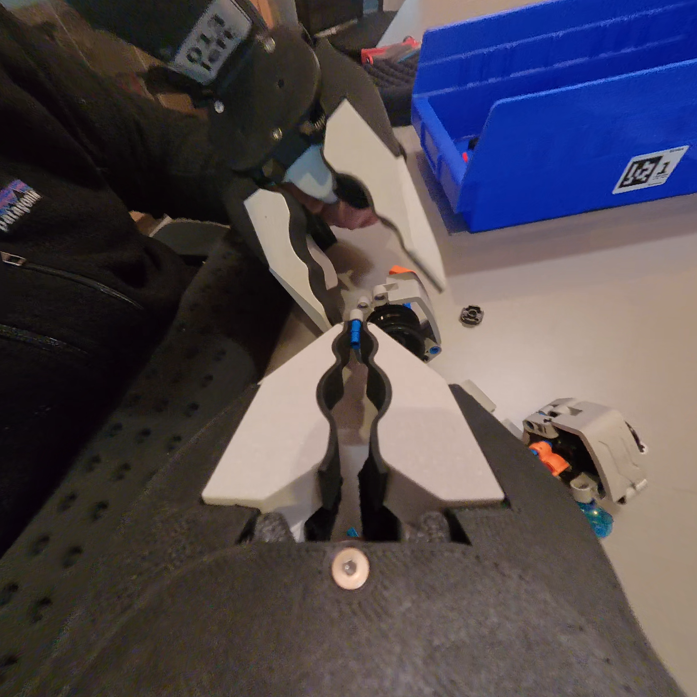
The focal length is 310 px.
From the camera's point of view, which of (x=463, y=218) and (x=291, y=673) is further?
(x=463, y=218)

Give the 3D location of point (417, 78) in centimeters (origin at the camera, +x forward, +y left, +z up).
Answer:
(34.5, -7.5, 29.5)

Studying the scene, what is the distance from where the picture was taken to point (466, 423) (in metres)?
0.081

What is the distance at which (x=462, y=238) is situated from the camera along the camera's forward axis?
284mm

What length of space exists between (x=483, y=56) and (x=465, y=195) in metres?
0.208

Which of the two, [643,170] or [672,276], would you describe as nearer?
[672,276]

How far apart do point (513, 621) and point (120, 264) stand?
0.287 m

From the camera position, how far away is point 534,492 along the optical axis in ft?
0.209

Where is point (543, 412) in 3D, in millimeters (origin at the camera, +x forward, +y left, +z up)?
(157, -100, -33)

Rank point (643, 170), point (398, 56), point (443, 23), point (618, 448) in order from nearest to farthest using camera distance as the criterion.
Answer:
point (618, 448), point (643, 170), point (398, 56), point (443, 23)

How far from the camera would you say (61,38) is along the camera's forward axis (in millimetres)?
1953

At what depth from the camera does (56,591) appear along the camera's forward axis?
0.152 m

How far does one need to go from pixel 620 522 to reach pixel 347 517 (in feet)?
0.439

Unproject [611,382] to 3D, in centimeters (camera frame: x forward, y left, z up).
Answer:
(18.5, -15.9, -2.1)

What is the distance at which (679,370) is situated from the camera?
181 millimetres

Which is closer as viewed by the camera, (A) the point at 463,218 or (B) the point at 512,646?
(B) the point at 512,646

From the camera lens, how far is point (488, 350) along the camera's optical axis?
0.696 feet

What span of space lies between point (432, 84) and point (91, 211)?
1.181ft

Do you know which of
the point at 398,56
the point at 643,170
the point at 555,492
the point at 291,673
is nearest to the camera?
the point at 291,673

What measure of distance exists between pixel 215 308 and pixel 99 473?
0.436 feet

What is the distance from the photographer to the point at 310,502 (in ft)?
0.230

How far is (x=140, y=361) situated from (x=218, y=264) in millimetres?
109

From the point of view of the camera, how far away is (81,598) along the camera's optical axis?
0.148 m
